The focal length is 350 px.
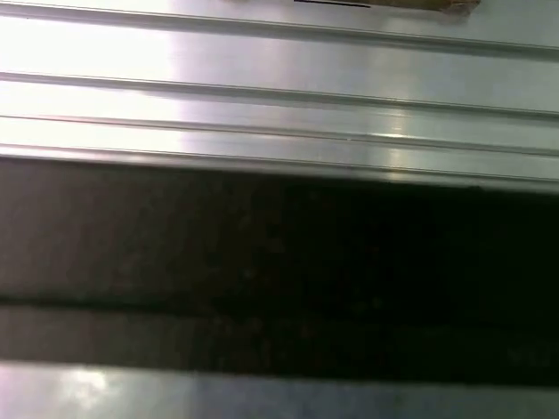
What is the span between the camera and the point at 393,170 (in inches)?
8.15

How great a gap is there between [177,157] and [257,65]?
0.229 ft

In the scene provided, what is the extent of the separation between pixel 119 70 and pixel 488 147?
220mm

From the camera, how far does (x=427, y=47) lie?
206 millimetres

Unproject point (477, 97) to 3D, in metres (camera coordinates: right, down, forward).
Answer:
(0.117, -0.066, 0.208)

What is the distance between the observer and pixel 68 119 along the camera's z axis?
0.200 meters

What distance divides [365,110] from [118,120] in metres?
0.143

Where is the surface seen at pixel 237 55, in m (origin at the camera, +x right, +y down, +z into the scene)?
(-0.024, -0.088, 0.202)

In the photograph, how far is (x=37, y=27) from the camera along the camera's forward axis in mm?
196

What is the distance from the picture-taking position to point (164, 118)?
202mm

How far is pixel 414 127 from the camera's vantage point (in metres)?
0.208

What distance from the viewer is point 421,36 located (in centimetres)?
20.5

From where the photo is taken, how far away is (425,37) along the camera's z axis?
20.5 centimetres

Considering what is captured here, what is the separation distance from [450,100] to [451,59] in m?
0.025

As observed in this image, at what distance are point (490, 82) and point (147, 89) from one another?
0.659 ft

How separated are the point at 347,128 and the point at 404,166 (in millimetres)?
40

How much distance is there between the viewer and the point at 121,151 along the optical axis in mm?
200

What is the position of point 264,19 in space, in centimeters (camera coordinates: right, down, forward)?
(-0.8, -10.9, 20.2)
